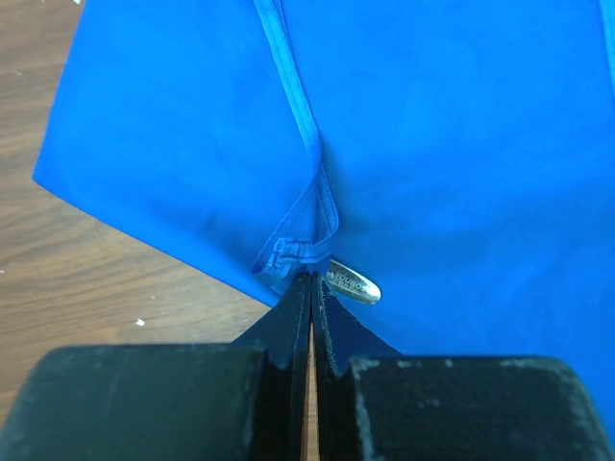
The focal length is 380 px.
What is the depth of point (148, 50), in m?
0.204
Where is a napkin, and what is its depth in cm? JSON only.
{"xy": [452, 134], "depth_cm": 19.0}
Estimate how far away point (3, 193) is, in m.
0.242
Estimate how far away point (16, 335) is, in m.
0.262
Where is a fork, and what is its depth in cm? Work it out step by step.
Pixel: (352, 281)
Edge pixels: (347, 296), (358, 274)
Size in the image = sqrt((358 - 347)^2 + (296 - 274)^2) = 25 px
Actual size: about 1.5 cm
Depth = focal length * actual size / size in the image = 380 * 1.5 / 25 = 22.8 cm
